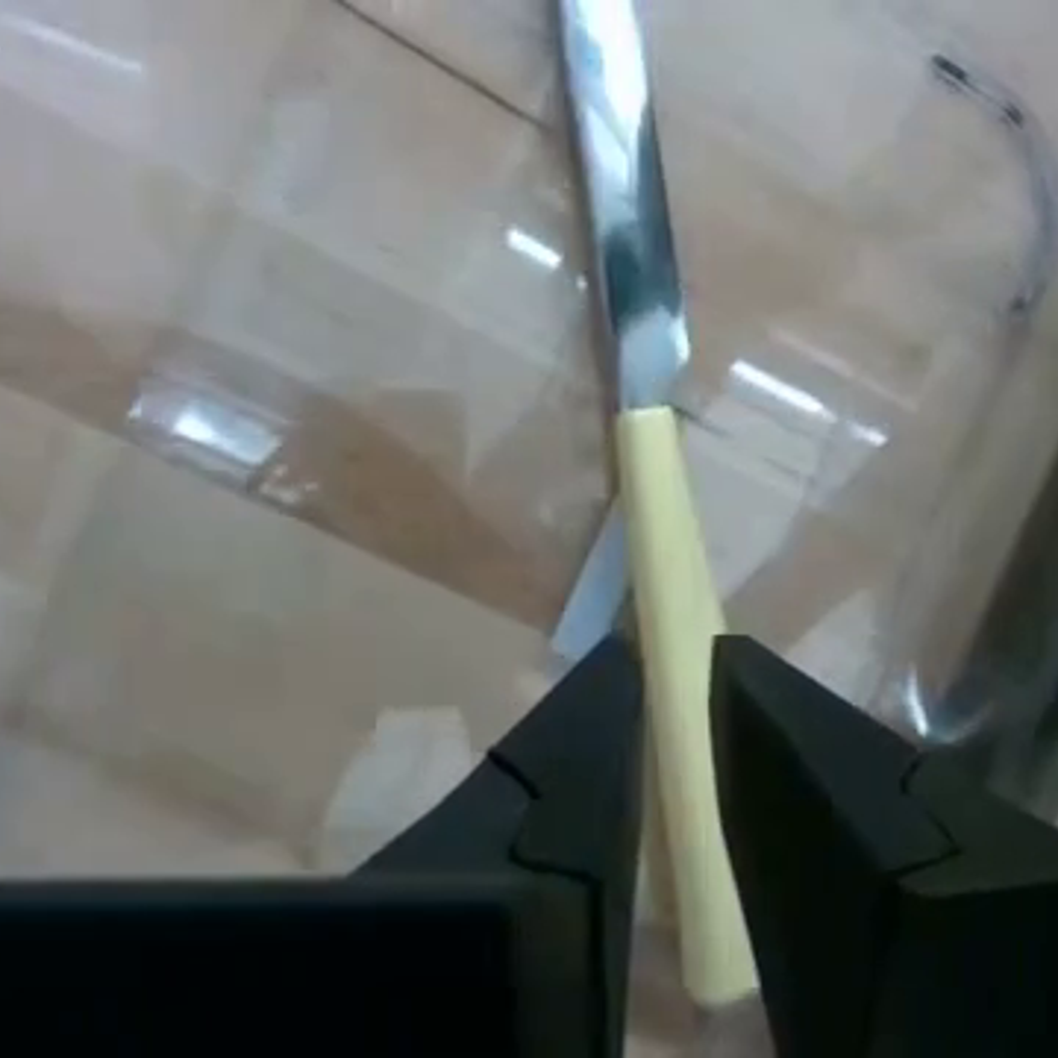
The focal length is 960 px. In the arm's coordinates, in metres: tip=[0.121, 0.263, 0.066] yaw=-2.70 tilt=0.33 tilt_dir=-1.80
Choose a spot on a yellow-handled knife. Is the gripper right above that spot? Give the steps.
Yellow-handled knife: at (659, 530)
Spot straight below the gripper: (581, 582)
Error right in the picture ≈ 0.013 m
Error up in the picture ≈ 0.011 m
Picture right, in the arm's axes = (cos(yaw), sin(yaw)) = (cos(-2.70), sin(-2.70)) = (-0.904, -0.427)
Picture up, in the arm's axes = (-sin(yaw), cos(yaw)) = (0.427, -0.904)
Move = error right * picture right + error up * picture up = 0.013 * (-0.904, -0.427) + 0.011 * (0.427, -0.904) = (-0.007, -0.015) m
New position = tip + move = (0.121, 0.263) + (-0.007, -0.015) = (0.114, 0.248) m
Length of the move = sqrt((-0.007)^2 + (-0.015)^2) = 0.017 m
Lined up (within 0.02 m)? 0.017 < 0.02, so yes
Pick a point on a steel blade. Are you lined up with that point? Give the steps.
Steel blade: at (612, 210)
Spot straight below the gripper: (581, 582)
Error right in the picture ≈ 0.005 m
Error up in the picture ≈ 0.069 m
Picture right, in the arm's axes = (cos(yaw), sin(yaw)) = (cos(-2.70), sin(-2.70)) = (-0.904, -0.427)
Picture up, in the arm's axes = (-sin(yaw), cos(yaw)) = (0.427, -0.904)
Move = error right * picture right + error up * picture up = 0.005 * (-0.904, -0.427) + 0.069 * (0.427, -0.904) = (0.025, -0.065) m
New position = tip + move = (0.121, 0.263) + (0.025, -0.065) = (0.146, 0.198) m
Length of the move = sqrt(0.025^2 + (-0.065)^2) = 0.070 m
Lined up (within 0.02 m)? 0.070 >= 0.02, so no
